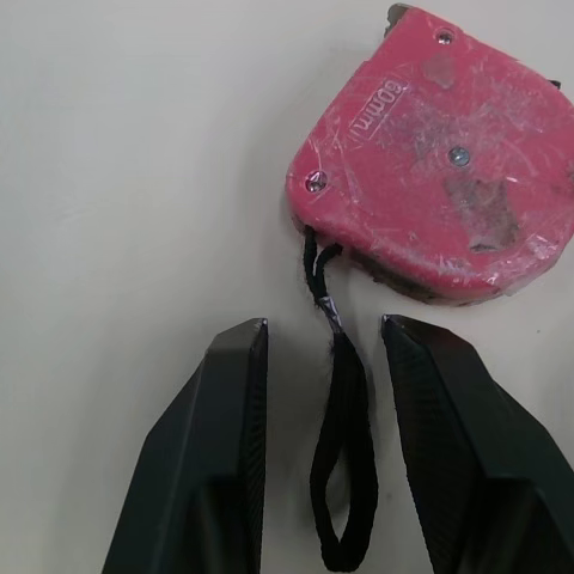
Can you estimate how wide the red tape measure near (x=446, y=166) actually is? 5.7 centimeters
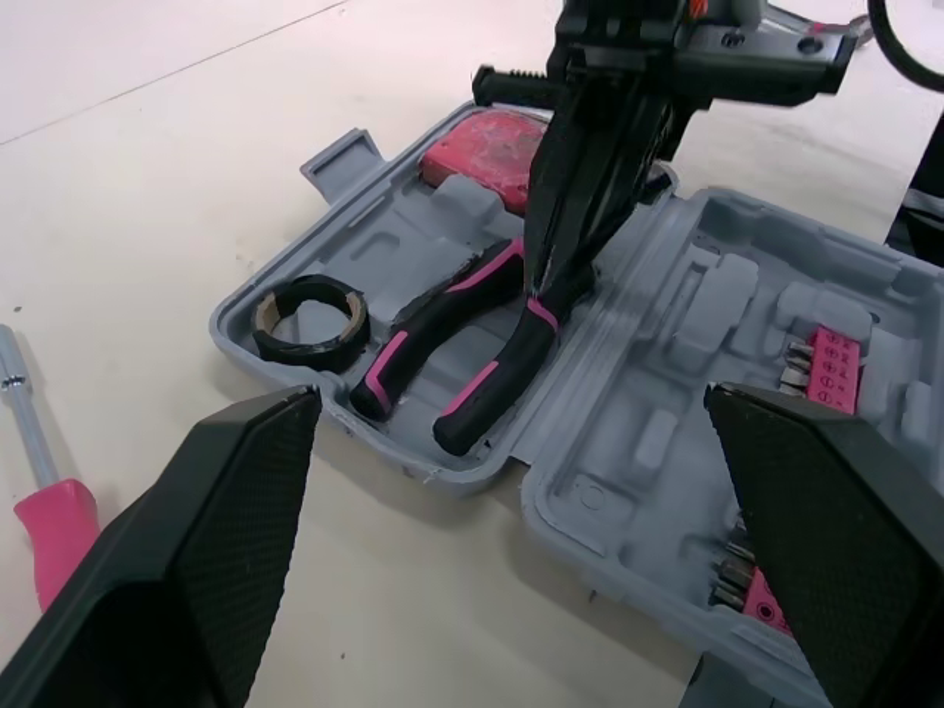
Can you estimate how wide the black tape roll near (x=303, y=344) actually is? 4.3 centimeters
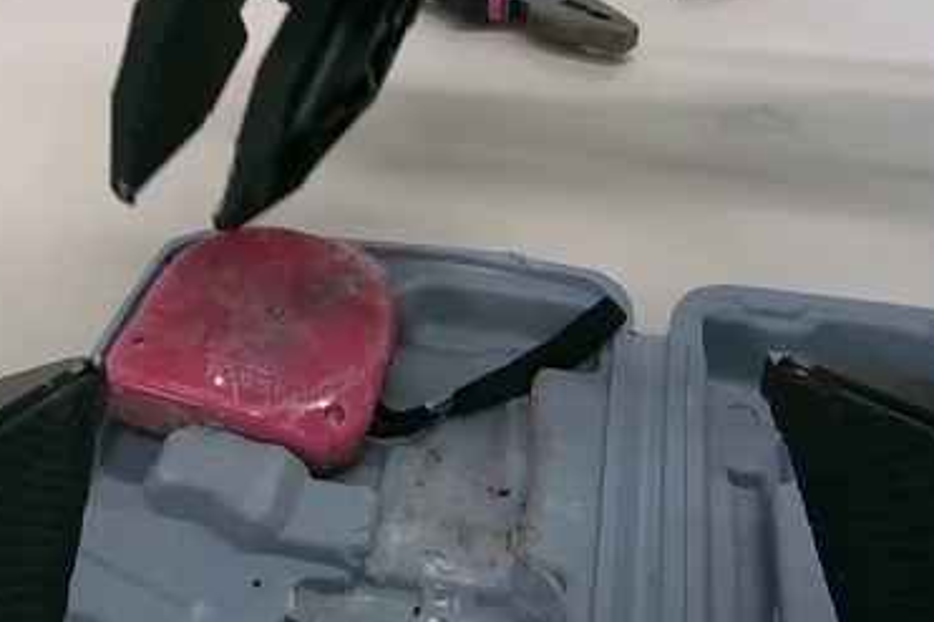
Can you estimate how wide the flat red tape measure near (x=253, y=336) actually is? 6.1 centimeters
